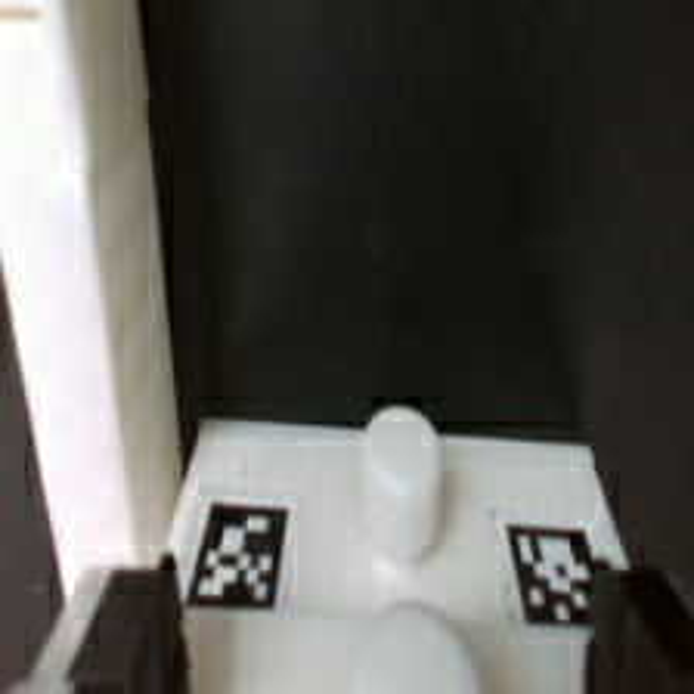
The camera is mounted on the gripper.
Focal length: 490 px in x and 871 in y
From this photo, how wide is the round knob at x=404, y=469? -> Roughly 18 millimetres.
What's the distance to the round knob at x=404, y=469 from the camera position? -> Roughly 110 millimetres.
